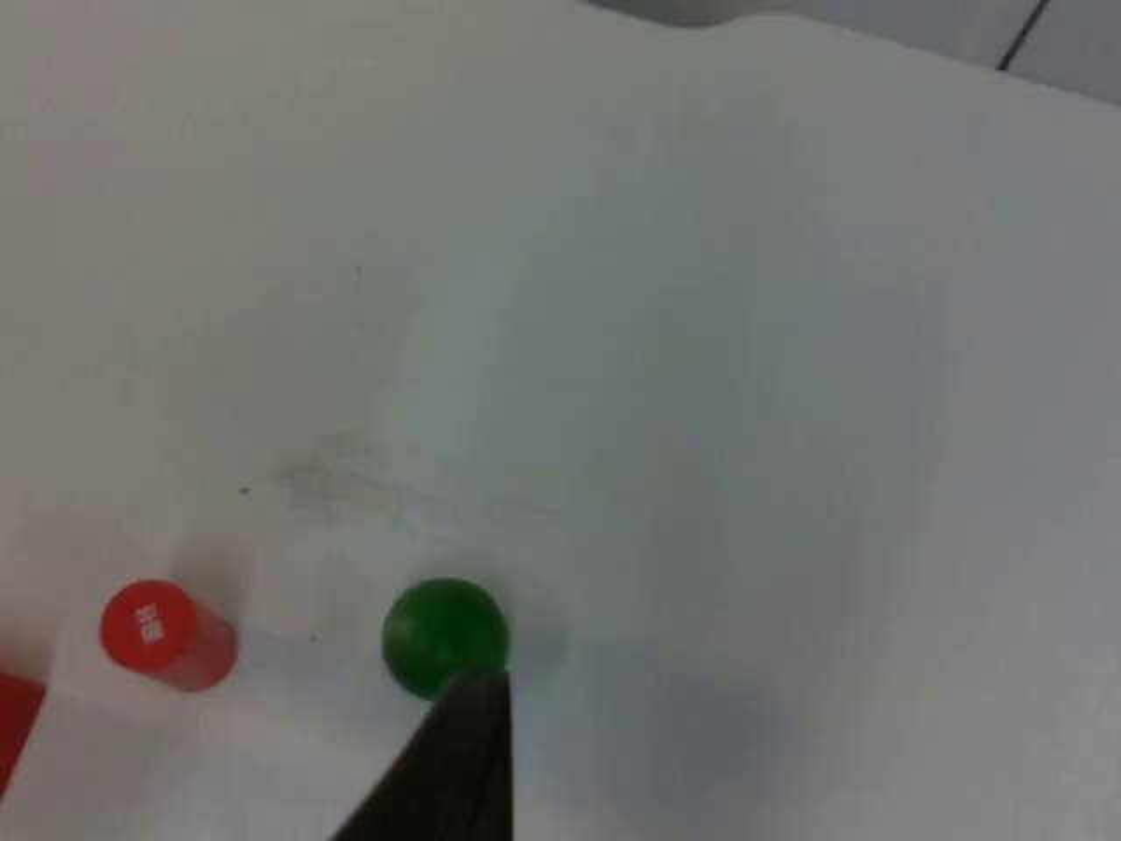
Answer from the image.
Query: Packing a shelf left to right in the order shown in the photo, does the green ball go in after or before the red cylinder at (x=162, y=635)?
Result: after
Query: Going left to right through the image, is the green ball the first of the green ball and the red cylinder at (x=162, y=635) you would count?
Result: no
